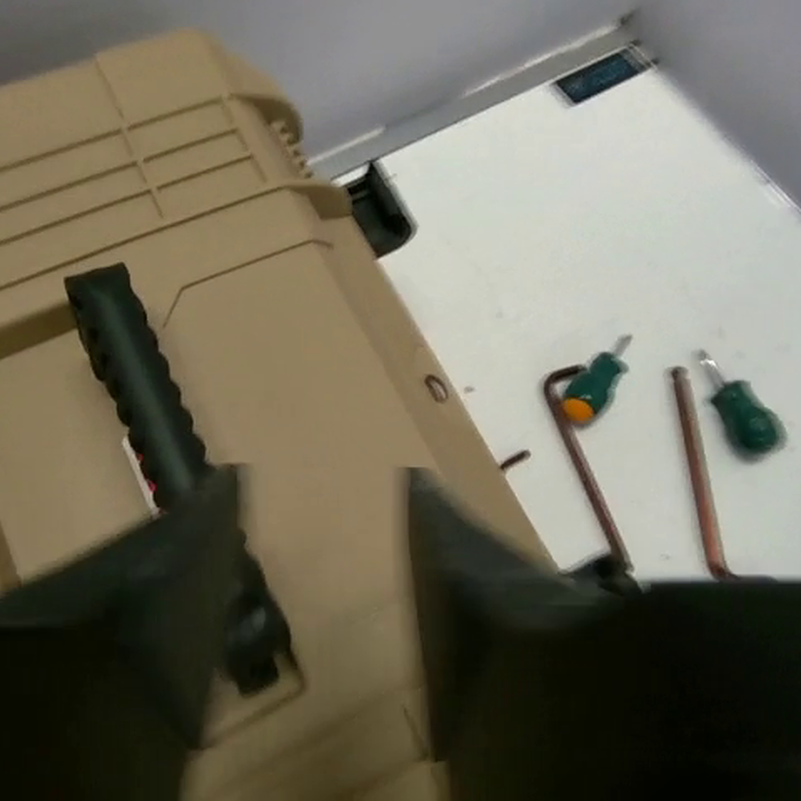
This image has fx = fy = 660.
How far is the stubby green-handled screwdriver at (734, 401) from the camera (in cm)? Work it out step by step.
Real size ≈ 3.0 cm
Edges: (719, 415), (749, 389)
Apparent size = √((749 - 719)² + (415 - 389)²) = 40 px
Depth = focal length × real size / apparent size = 660 × 3.0 / 40 = 49.5 cm
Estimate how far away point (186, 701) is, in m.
0.115
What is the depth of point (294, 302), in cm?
26.5
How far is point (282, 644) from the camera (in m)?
0.204
